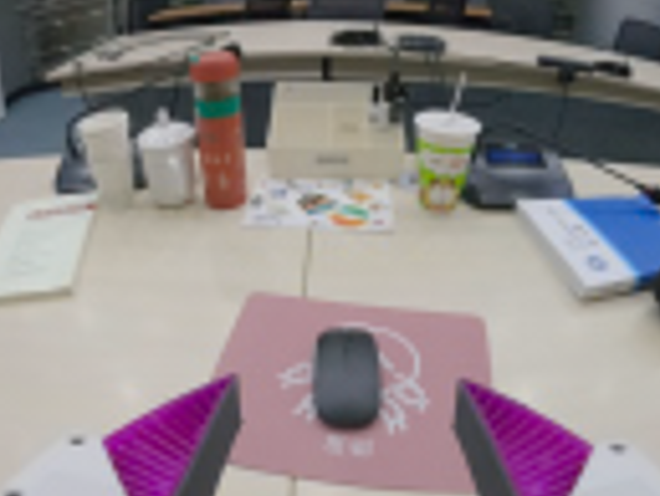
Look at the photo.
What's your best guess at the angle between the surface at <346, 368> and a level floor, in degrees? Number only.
3
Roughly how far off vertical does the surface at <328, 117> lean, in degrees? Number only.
62
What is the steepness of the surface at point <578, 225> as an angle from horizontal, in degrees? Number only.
3
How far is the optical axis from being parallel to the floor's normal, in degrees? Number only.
54
